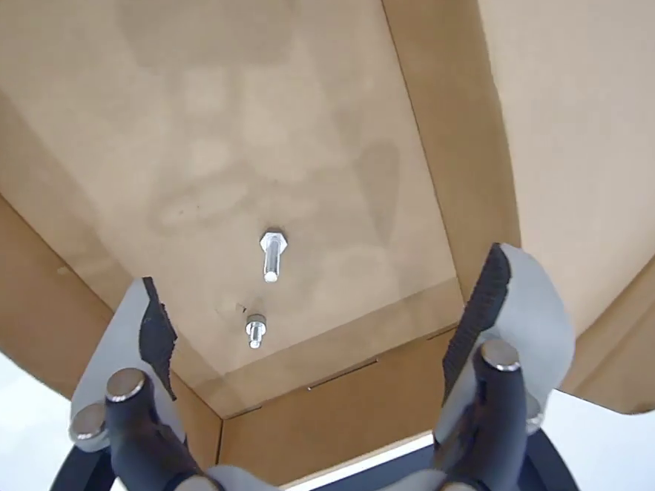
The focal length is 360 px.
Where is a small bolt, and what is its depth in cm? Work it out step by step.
Pixel: (272, 243)
Edges: (274, 229), (274, 282)
Span in pixels = 282 − 229 = 53 px
Real span ≈ 2.9 cm
Distance = focal length × real span / span in pixels = 360 × 2.9 / 53 = 19.7 cm
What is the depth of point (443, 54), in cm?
12.8
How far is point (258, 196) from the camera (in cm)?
18.8
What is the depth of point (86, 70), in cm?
15.1
